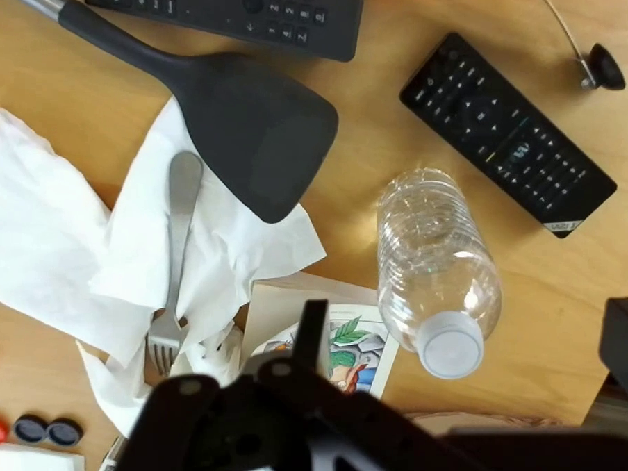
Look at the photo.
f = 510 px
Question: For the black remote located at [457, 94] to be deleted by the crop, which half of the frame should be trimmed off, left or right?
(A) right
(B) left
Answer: (A) right

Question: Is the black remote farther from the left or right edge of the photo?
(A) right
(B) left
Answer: (B) left

